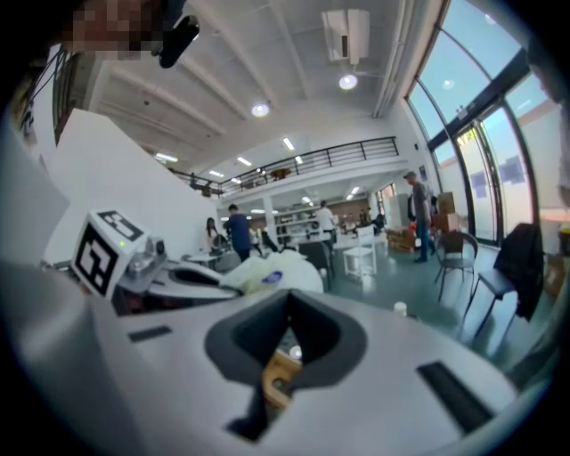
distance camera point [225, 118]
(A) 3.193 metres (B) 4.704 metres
B
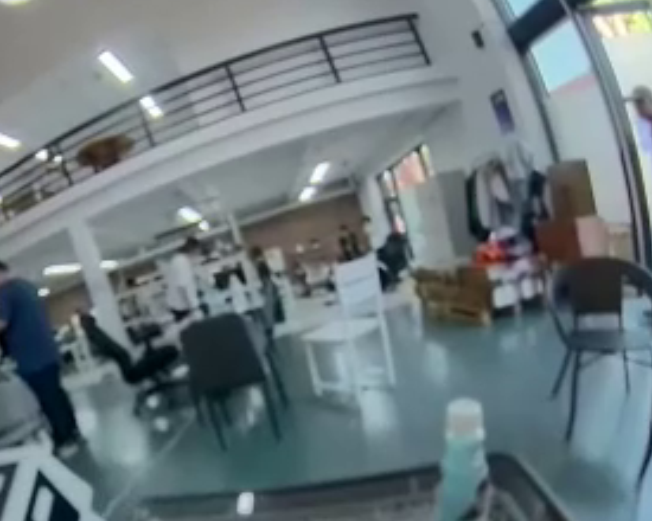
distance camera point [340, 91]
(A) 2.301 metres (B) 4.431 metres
B
